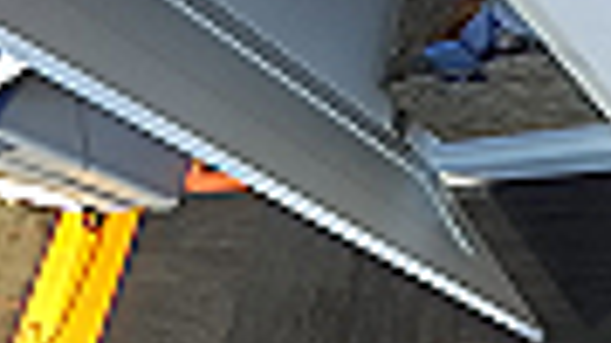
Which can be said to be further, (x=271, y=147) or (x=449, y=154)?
(x=449, y=154)

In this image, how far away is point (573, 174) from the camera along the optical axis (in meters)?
1.017

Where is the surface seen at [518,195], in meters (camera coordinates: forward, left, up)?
(1.070, -0.375, -0.043)

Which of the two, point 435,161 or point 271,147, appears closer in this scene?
point 271,147

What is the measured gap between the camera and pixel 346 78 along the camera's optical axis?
101.5cm

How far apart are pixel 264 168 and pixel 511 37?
0.634 m

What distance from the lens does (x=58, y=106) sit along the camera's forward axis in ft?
5.067

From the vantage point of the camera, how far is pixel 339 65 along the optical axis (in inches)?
39.63

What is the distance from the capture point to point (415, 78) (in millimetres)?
949

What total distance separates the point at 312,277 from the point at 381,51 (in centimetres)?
51.7

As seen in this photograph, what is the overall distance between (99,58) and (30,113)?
112.9 cm

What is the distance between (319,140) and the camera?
2.478ft

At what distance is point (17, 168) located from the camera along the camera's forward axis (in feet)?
5.531

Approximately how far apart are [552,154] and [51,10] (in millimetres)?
786

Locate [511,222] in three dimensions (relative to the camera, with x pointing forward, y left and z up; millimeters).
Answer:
(1056, -359, -90)

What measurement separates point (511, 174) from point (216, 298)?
793 mm

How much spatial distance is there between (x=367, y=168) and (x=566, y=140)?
0.362m

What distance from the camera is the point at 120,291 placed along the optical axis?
1.817m

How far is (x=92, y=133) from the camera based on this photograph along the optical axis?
1.605 m

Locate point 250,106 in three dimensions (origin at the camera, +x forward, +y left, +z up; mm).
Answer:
(668, 61, 72)

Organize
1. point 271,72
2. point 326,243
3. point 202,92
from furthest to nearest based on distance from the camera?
point 326,243 → point 271,72 → point 202,92

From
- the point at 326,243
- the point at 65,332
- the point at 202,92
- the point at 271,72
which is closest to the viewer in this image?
the point at 202,92

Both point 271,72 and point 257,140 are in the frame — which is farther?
point 271,72
